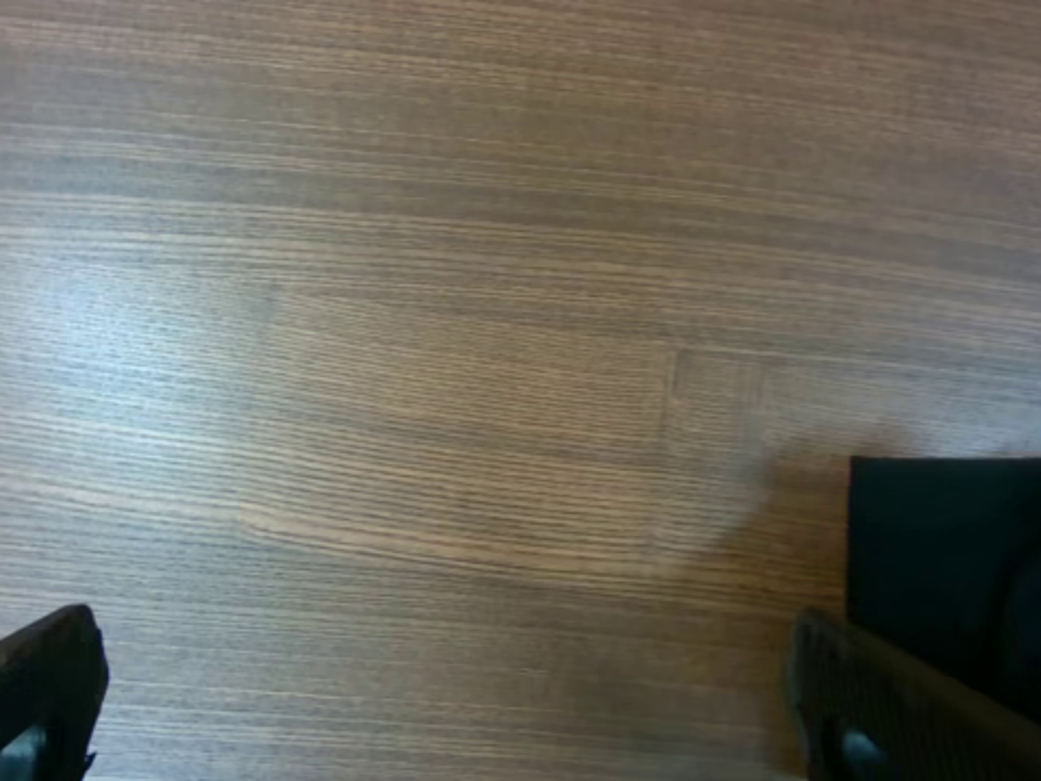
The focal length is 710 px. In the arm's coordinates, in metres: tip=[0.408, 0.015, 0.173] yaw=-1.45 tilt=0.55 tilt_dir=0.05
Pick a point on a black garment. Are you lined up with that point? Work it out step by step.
Black garment: pixel (996, 543)
Going straight down, the gripper lands at: (425, 518)
Error right in the image ≈ 0.224 m
Error up in the image ≈ -0.006 m
Image right, in the arm's axes = (cos(yaw), sin(yaw)) = (cos(-1.45), sin(-1.45)) = (0.121, -0.993)
Image up, in the arm's axes = (-sin(yaw), cos(yaw)) = (0.993, 0.121)
Move = error right * image right + error up * image up = 0.224 * (0.121, -0.993) + (-0.006) * (0.993, 0.121) = (0.021, -0.223) m
New position = tip + move = (0.408, 0.015) + (0.021, -0.223) = (0.429, -0.208) m
Length of the move = sqrt(0.021^2 + (-0.223)^2) = 0.224 m
Lined up (within 0.02 m)? 0.224 >= 0.02, so no
